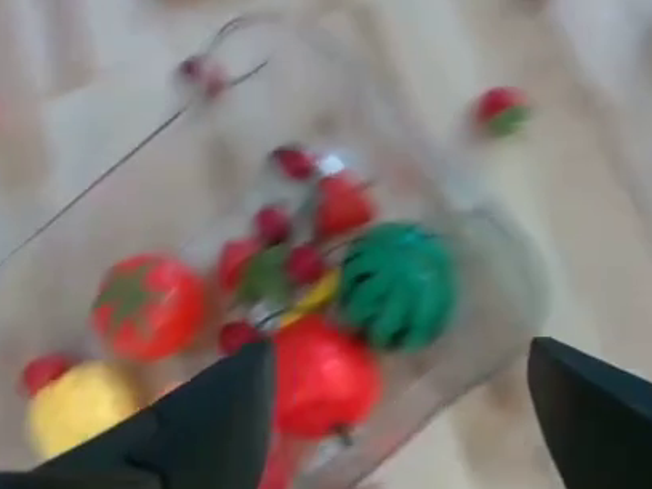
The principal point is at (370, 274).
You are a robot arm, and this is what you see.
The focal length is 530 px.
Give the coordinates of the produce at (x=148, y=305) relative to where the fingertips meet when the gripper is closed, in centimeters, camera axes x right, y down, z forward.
(-11.6, -0.2, 14.1)
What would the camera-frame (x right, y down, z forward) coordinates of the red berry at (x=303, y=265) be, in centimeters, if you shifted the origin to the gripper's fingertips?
(-4.4, -2.1, 16.3)
